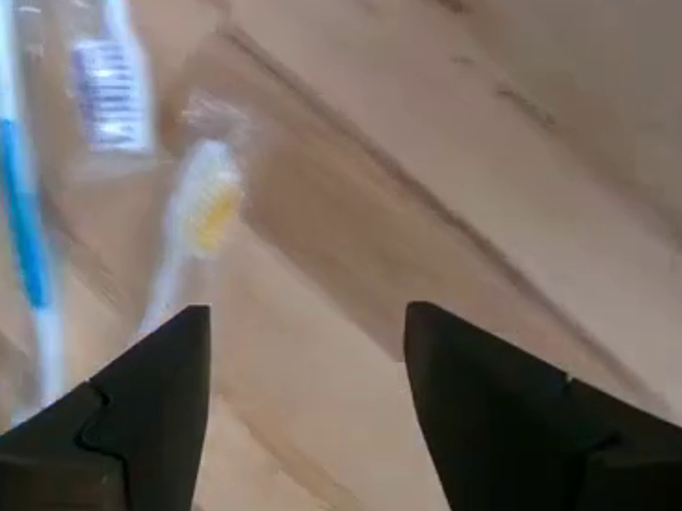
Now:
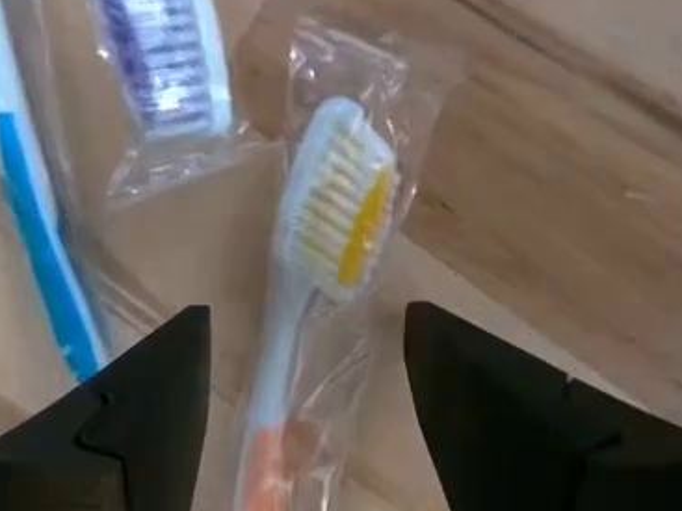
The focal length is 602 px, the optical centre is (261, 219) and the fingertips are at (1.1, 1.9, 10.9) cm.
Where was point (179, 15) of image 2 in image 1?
[126, 80]
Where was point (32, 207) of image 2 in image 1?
[18, 183]
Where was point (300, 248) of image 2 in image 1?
[178, 224]
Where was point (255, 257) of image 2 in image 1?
[152, 228]
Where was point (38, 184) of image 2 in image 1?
[22, 169]
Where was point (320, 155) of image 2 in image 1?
[197, 172]
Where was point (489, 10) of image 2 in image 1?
[310, 99]
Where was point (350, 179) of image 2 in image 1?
[212, 187]
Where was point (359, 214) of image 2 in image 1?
[218, 209]
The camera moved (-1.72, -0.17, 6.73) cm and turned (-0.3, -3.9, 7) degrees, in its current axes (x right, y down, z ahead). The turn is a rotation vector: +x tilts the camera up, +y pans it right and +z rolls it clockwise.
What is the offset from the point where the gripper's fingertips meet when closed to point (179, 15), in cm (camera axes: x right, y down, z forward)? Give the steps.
Match in image 1: (126, 80)
Lens distortion: small
Without the rotation = (126, 80) rotated by (0.3, 3.9, -7) degrees = (152, 93)
Disparity in y = 93 − 15 = 78 px
Pixels from centre = 93 − 219 = -126 px
Depth = (focal length × move down − pixels from centre × move ahead) / disparity = (602 × (-0.17) − (-126) × 6.73) / 78 = (-102.34 − (-847.98)) / 78 = 745.64 / 78 = 9.6 cm
Right of the camera = (x − centre x) × depth / focal length = (179 − 261) × 9.6 / 602 = -1.3 cm
Down from the camera = (y − centre y) × depth / focal length = (15 − 219) × 9.6 / 602 = -3.3 cm
From the fingertips = (right, down, depth) − fingertips = (-1.3, -3.3, 9.6) − (1.1, 1.9, 10.9) = (-2.4, -5.2, -1.3) cm
Between the fingers? no
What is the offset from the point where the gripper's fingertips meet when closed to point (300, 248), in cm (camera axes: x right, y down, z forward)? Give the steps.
Match in image 1: (178, 224)
Lens distortion: small
Without the rotation = (178, 224) rotated by (0.3, 3.9, -7) degrees = (220, 228)
Disparity in x = 220 − 300 = -80 px
Pixels from centre = 220 − 261 = -41 px
Depth = (focal length × move right − pixels from centre × move ahead) / disparity = (602 × (-1.72) − (-41) × 6.73) / (-80) = (-1035.44 − (-275.93)) / (-80) = -759.51 / (-80) = 9.5 cm
Right of the camera = (x − centre x) × depth / focal length = (300 − 261) × 9.5 / 602 = 0.6 cm
Down from the camera = (y − centre y) × depth / focal length = (248 − 219) × 9.5 / 602 = 0.5 cm
From the fingertips = (right, down, depth) − fingertips = (0.6, 0.5, 9.5) − (1.1, 1.9, 10.9) = (-0.5, -1.4, -1.4) cm
Between the fingers? maybe
